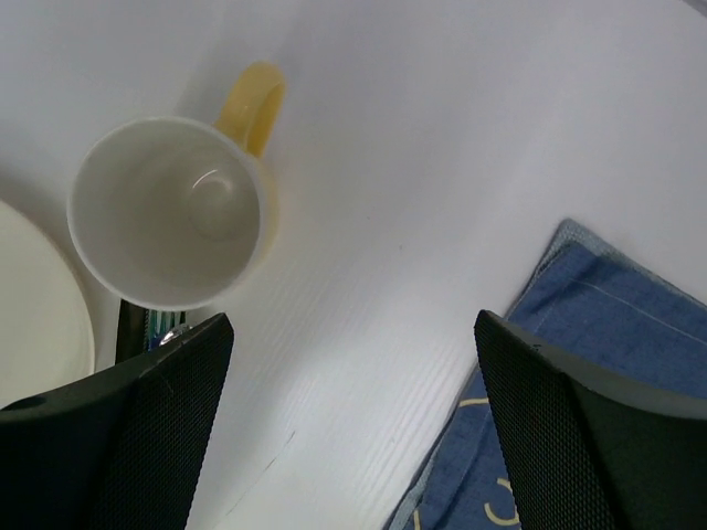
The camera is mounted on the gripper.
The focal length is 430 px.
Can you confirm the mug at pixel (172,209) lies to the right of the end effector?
No.
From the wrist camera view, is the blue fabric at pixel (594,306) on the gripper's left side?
No.
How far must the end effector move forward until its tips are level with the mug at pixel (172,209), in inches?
4.2 in.
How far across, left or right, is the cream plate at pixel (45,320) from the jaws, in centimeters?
19.7 cm to the left.
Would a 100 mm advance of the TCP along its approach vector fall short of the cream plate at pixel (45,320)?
No.
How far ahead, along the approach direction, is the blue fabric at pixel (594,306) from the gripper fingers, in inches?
3.2 in.
